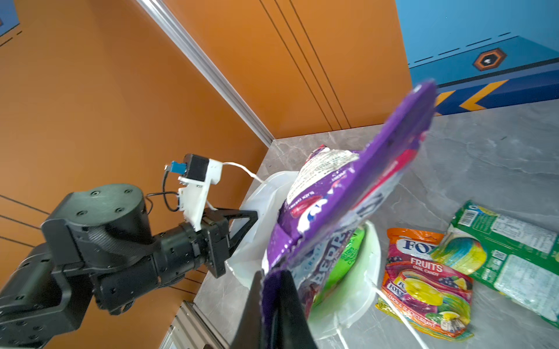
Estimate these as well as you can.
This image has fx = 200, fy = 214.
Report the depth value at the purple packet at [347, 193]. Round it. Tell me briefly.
Maybe 7 centimeters.
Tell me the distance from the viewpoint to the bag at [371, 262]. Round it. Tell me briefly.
Around 27 centimeters.
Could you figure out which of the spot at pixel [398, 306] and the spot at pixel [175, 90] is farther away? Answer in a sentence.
The farther one is the spot at pixel [175, 90].
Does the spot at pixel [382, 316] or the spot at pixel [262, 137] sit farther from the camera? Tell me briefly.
Probably the spot at pixel [262, 137].
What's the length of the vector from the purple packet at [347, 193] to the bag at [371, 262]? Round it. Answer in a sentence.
My estimate is 26 centimeters.
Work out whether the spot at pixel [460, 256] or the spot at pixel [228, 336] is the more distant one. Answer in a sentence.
The farther one is the spot at pixel [228, 336].
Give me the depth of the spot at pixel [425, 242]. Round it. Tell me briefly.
Close to 38 centimeters.
